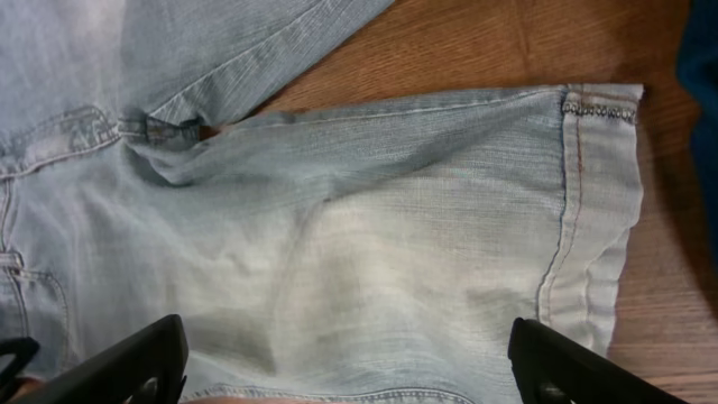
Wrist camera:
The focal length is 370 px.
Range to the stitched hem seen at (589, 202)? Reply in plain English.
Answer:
It's roughly 19.4 cm from the lens.
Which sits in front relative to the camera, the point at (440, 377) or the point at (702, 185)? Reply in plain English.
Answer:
The point at (702, 185) is closer to the camera.
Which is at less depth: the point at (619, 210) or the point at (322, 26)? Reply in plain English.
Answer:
Should be the point at (619, 210).
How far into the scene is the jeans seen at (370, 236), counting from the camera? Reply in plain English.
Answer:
About 23.3 cm.
